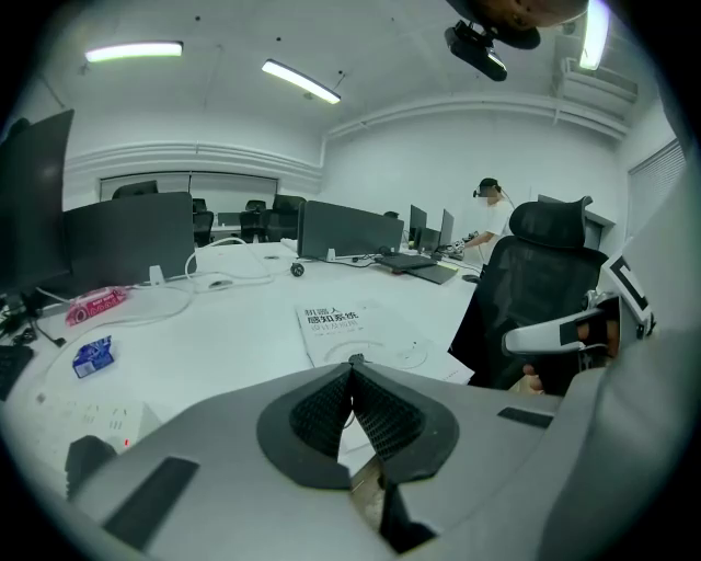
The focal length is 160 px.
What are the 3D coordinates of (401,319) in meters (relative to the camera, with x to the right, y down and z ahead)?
(0.102, 0.073, 0.312)

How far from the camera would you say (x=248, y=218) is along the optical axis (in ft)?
7.555

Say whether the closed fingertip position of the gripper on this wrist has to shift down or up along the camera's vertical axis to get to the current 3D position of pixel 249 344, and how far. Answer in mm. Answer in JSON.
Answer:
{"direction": "down", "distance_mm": 39}

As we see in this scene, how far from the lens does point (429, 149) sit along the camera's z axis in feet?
6.237

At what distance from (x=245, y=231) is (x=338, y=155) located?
2.448 m

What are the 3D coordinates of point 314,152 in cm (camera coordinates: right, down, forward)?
(-70.6, -268.1, 287.2)

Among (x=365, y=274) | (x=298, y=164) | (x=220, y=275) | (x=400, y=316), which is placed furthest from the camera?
(x=298, y=164)

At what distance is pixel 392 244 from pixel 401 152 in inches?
86.23

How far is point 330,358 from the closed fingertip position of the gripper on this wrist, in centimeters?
10.5

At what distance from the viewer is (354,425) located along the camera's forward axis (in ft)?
0.456

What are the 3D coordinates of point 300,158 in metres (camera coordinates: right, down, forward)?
(-0.951, -2.441, 2.736)

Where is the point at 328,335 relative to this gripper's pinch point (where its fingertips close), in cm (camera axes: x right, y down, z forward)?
(-4.0, 2.9, 13.5)

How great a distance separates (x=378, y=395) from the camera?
0.076 metres

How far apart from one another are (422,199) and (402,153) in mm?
869

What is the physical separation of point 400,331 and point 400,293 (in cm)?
22.8

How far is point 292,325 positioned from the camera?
274 millimetres

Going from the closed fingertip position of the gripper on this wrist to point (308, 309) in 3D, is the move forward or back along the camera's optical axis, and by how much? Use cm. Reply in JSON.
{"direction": "forward", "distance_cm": 20.2}

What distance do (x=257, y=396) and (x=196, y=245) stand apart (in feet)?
8.061

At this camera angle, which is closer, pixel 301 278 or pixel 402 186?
pixel 301 278

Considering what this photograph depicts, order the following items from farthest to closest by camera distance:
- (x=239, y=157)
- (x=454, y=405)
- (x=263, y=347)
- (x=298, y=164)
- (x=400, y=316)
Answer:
1. (x=298, y=164)
2. (x=239, y=157)
3. (x=400, y=316)
4. (x=263, y=347)
5. (x=454, y=405)

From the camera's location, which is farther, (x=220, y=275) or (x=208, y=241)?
(x=208, y=241)

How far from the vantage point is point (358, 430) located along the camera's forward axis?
0.135 meters

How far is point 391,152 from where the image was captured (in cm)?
228.7

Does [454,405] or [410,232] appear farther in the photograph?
[410,232]

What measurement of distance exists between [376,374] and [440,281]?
25.65 inches

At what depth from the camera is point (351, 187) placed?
2.956 m

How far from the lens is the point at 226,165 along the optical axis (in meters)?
2.160
